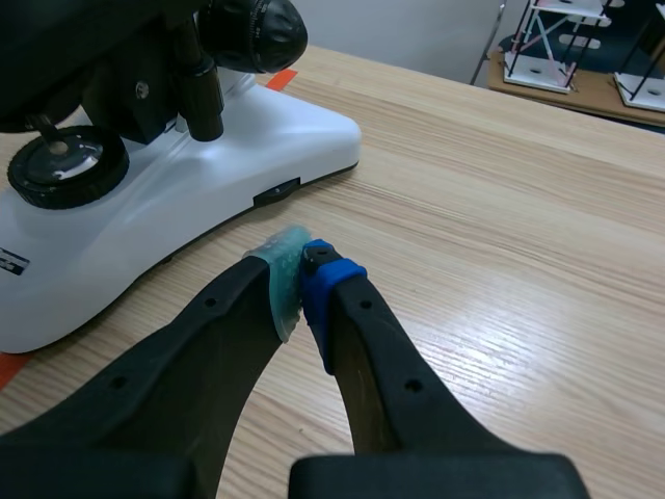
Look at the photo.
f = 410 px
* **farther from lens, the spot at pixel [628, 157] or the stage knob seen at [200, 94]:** The spot at pixel [628, 157]
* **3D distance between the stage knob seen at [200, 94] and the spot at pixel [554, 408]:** 28.2 cm
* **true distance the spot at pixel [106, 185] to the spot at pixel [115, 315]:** 9.0 cm
